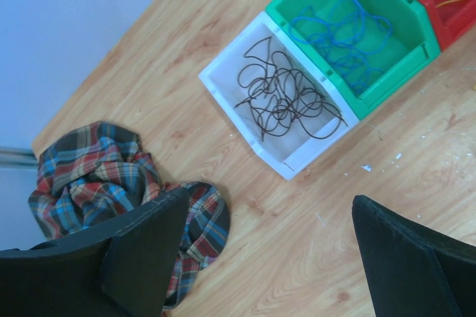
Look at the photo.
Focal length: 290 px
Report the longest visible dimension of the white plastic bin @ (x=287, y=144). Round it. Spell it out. eighteen centimetres
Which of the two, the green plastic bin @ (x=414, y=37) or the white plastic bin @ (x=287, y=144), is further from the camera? the white plastic bin
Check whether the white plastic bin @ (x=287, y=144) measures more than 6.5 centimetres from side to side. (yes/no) yes
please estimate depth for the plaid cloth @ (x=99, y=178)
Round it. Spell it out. forty-five centimetres
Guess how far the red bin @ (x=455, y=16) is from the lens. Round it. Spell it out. thirty-two centimetres
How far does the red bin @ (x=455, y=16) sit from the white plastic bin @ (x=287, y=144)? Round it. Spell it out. twenty-five centimetres
